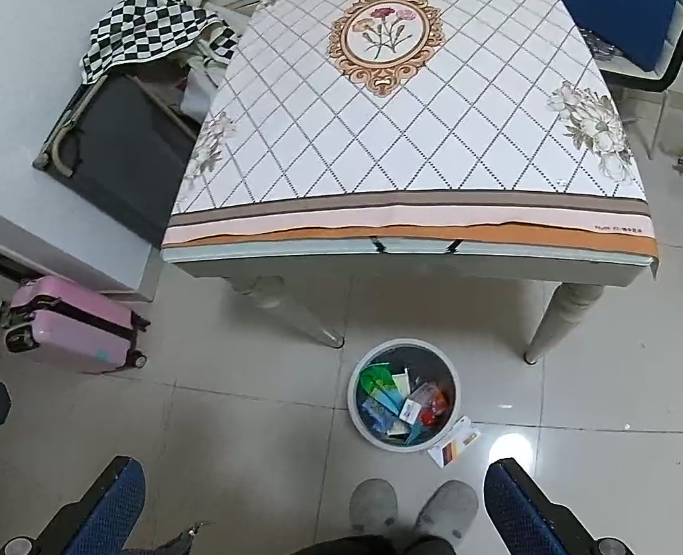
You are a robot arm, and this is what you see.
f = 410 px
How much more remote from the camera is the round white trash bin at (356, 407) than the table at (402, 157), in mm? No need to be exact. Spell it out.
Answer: three hundred fifty-three millimetres
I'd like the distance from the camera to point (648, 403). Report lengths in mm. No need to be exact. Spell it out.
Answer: nine hundred sixteen millimetres
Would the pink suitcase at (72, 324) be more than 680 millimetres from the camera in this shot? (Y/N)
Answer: Y
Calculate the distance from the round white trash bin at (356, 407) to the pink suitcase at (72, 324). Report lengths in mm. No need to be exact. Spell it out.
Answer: nine hundred fifty-three millimetres
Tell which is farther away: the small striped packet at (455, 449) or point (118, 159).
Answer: point (118, 159)
